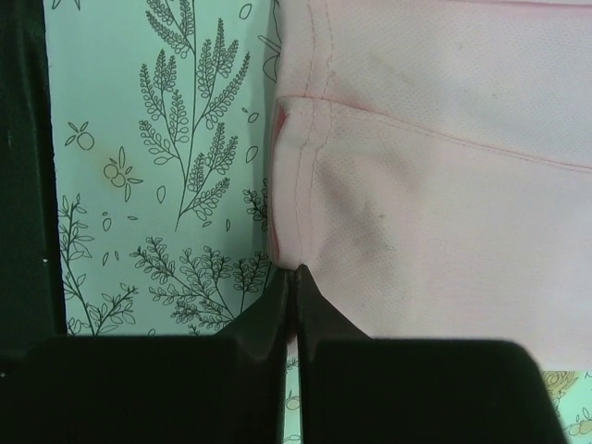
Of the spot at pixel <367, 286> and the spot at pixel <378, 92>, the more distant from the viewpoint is the spot at pixel <367, 286>.
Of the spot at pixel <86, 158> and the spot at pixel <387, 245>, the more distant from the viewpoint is the spot at pixel <387, 245>.
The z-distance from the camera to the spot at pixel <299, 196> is 13.9cm.
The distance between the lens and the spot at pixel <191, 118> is 12.9cm.
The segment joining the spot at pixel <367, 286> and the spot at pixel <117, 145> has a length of 11.1cm.
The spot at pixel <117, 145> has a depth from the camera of 12.8cm.
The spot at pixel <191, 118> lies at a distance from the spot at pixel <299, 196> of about 4.8cm.
